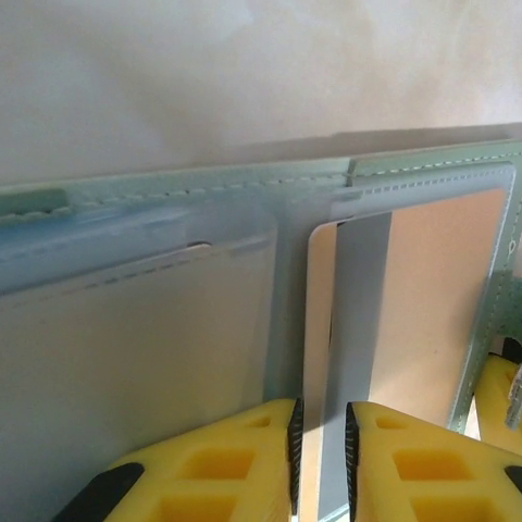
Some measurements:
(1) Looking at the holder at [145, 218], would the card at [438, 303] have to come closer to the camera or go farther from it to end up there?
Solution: closer
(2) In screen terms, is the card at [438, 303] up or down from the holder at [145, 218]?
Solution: down
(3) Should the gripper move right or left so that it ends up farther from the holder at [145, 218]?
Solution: right
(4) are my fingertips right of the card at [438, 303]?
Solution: nope
